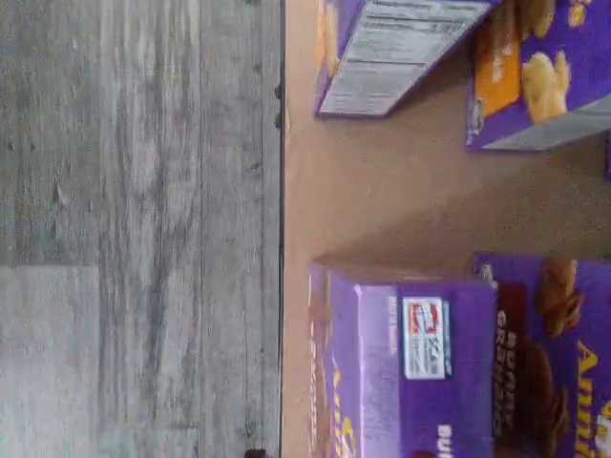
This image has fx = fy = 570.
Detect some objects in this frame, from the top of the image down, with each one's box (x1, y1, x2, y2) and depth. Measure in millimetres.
1. purple cracker box: [315, 0, 500, 117], 245 mm
2. purple cracker box: [466, 0, 611, 151], 284 mm
3. purple cracker box: [474, 253, 611, 458], 274 mm
4. purple cracker box: [309, 261, 495, 458], 182 mm

